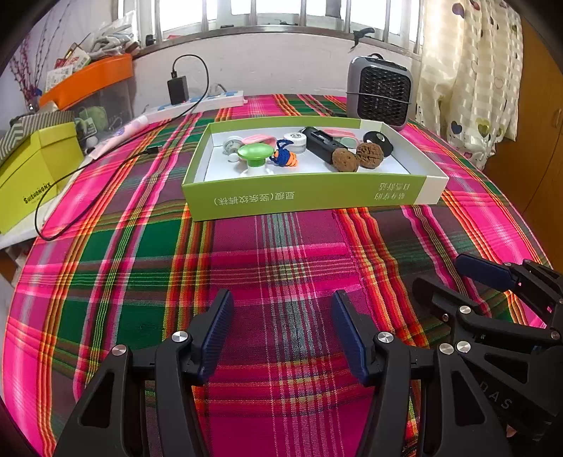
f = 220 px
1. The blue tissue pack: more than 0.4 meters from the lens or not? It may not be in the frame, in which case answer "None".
None
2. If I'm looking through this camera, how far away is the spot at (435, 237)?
The spot at (435, 237) has a depth from the camera of 0.159 meters.
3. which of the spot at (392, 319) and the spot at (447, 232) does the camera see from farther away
In terms of distance to the camera, between the spot at (392, 319) and the spot at (447, 232) the larger belongs to the spot at (447, 232).
